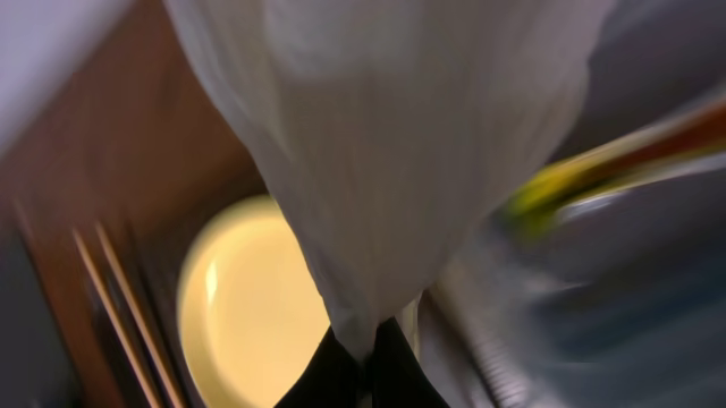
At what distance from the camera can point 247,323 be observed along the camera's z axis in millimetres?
286

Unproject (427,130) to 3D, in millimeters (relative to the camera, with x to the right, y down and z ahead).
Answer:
(43, -46, 237)

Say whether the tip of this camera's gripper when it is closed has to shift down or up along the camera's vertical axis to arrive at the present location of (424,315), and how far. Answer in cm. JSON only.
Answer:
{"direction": "down", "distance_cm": 4.0}

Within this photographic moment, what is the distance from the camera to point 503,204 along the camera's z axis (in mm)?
225

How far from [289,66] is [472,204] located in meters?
0.158

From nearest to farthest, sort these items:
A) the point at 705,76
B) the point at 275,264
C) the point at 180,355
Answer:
1. the point at 705,76
2. the point at 275,264
3. the point at 180,355

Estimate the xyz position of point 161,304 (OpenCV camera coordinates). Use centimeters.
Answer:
(-17.3, 9.0, 32.0)

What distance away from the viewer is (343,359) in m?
0.071

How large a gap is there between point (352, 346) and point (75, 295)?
403mm

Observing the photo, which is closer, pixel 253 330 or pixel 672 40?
pixel 672 40

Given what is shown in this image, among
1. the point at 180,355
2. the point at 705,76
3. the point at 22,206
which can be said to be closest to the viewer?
the point at 705,76

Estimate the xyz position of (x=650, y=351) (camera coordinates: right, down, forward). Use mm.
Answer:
(161, 83, 202)

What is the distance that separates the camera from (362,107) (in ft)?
0.812

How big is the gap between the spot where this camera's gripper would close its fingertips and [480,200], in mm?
158

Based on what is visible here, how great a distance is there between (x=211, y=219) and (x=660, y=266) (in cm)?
30.0

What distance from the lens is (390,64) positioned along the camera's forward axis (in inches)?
9.48

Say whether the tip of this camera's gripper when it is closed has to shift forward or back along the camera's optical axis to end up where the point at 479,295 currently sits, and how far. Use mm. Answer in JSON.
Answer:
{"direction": "forward", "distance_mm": 135}

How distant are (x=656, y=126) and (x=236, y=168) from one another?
27.2 centimetres

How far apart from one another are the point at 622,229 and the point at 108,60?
0.416 meters

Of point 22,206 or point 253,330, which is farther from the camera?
point 22,206

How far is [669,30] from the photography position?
0.192m

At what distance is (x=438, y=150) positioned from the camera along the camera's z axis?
23.5cm

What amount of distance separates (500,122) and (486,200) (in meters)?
0.048

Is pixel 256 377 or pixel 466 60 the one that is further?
pixel 256 377

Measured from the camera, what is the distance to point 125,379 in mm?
338

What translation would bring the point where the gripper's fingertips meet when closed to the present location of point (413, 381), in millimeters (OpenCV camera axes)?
(10, -4, -31)

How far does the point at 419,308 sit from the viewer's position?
0.245 m
